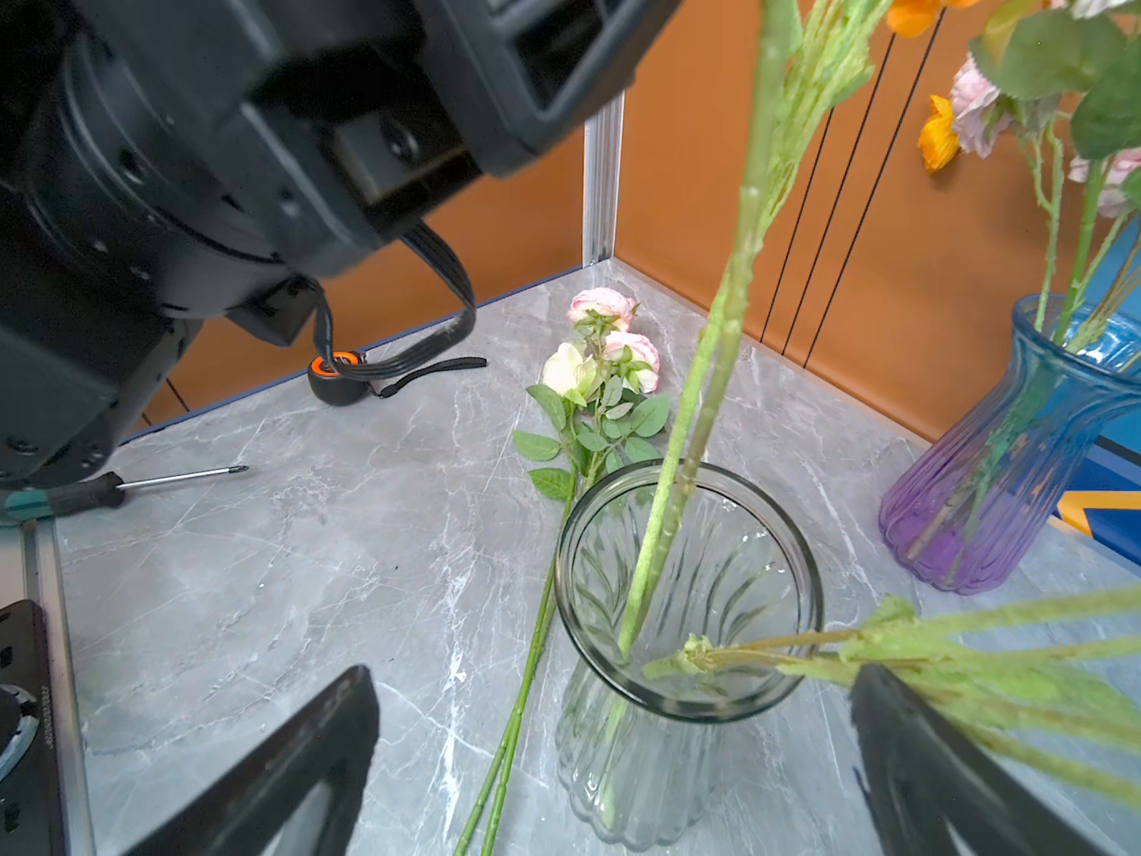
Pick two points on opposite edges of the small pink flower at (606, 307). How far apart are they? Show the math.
Physical size ≈ 7.7 cm
Edges: (572, 302), (636, 312)
Size in the image = √((636 - 572)² + (312 - 302)²) = 65 px
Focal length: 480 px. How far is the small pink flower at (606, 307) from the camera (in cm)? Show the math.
Distance from the camera = focal length · physical size / size in the image = 480 · 7.7 / 65 = 56.9 cm
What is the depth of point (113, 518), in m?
0.417
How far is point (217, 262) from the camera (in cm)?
10.8
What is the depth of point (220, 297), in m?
0.122
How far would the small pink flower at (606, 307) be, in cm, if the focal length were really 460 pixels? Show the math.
Distance from the camera = focal length · physical size / size in the image = 460 · 7.7 / 65 = 54.5 cm
